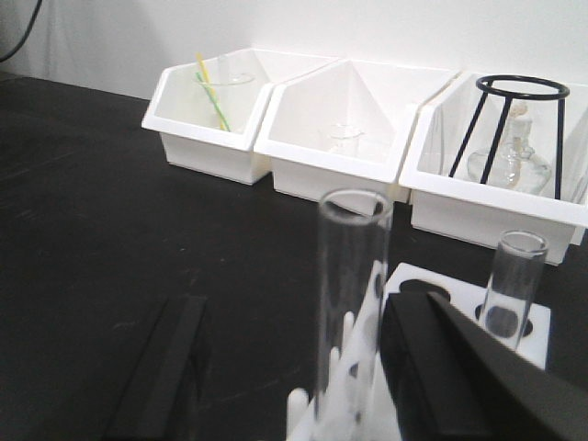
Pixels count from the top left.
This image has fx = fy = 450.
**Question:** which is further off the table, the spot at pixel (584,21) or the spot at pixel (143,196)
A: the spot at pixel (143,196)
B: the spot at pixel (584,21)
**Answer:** B

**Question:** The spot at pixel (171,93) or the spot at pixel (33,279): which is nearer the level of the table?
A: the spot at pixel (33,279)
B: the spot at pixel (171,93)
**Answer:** A

